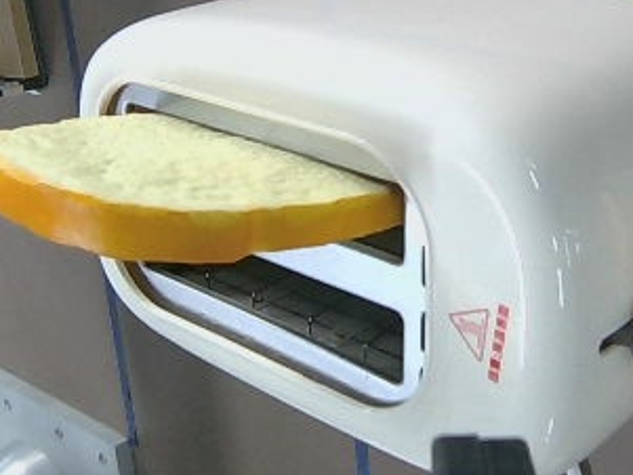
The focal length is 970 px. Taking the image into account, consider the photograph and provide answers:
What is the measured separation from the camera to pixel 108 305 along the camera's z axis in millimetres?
755

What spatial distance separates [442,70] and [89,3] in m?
0.422

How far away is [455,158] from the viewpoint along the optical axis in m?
0.256

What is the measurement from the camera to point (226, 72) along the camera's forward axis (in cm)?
31.5

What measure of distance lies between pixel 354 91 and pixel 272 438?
42.1cm

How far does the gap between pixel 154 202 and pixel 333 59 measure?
0.253 feet

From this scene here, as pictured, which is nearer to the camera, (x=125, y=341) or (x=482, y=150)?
(x=482, y=150)

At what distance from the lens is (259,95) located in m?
0.305

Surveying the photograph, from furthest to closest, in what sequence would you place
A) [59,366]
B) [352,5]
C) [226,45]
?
[59,366] → [352,5] → [226,45]

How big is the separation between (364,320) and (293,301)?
0.113 ft

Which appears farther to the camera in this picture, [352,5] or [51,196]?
[352,5]

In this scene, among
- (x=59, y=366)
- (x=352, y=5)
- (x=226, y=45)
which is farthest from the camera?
(x=59, y=366)

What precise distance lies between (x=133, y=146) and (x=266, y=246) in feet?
0.194

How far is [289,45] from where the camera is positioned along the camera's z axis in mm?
308

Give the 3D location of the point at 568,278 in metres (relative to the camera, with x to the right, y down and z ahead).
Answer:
(0.065, 0.011, 0.249)

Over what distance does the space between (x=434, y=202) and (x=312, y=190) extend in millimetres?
35

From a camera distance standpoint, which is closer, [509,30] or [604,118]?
[604,118]

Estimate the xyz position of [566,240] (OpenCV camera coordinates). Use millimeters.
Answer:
(64, 1, 247)

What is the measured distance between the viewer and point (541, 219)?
247 millimetres

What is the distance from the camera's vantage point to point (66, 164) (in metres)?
0.271

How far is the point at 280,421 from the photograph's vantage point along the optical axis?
650 millimetres

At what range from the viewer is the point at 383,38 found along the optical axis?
0.303 meters

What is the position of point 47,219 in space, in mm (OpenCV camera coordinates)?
(-68, -5, 255)
